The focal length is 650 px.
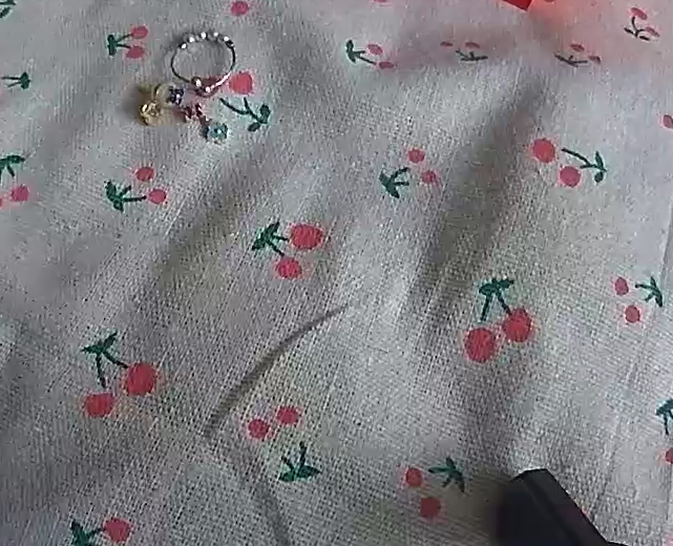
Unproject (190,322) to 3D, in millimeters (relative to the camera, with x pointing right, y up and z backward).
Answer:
(-27, -9, -117)

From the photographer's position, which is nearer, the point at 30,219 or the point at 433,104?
the point at 30,219

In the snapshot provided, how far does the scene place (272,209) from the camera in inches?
5.19

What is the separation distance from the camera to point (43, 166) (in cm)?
12.9

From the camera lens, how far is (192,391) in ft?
0.359

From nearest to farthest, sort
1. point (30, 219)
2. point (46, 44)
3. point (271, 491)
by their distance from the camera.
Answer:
point (271, 491) → point (30, 219) → point (46, 44)

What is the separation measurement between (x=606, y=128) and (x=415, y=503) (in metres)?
0.101

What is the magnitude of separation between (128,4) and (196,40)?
0.075 feet

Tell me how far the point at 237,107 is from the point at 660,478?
121 millimetres

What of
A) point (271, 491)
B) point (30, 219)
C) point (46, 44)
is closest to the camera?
point (271, 491)

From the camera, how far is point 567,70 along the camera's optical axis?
154 millimetres

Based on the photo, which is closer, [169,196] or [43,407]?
[43,407]

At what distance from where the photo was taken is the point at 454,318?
12.5cm

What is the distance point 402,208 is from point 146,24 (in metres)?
0.079

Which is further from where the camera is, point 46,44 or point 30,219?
point 46,44

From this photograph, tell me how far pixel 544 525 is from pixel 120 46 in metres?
0.139

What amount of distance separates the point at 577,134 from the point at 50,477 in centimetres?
13.5

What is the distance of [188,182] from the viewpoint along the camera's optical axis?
0.133m

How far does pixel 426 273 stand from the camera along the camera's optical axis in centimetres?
12.9

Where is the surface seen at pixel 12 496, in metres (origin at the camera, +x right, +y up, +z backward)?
(-0.054, -0.038, -0.094)

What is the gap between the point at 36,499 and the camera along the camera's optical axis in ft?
0.311

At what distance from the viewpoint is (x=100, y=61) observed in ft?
0.473

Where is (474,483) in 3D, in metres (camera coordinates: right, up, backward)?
(0.025, -0.037, -0.108)
